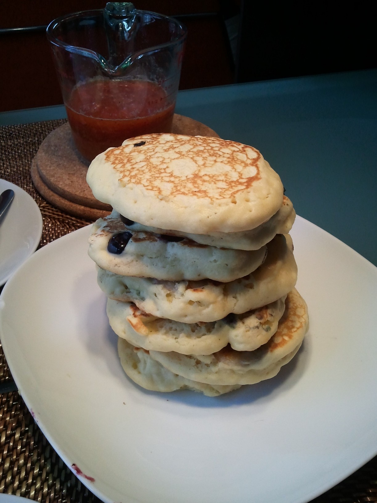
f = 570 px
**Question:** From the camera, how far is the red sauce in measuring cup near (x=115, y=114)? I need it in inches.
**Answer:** Approximately 20.1 inches.

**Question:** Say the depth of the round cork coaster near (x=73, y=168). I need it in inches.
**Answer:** Approximately 21.7 inches.

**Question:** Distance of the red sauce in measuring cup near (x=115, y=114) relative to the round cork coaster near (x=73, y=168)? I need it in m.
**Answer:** Approximately 0.075 metres.

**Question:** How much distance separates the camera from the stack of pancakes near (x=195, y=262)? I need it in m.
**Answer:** Approximately 0.319 metres.

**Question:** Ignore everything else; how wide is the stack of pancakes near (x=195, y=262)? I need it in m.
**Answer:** Approximately 0.111 metres.

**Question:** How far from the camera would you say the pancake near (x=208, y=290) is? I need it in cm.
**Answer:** Approximately 32.1 centimetres.

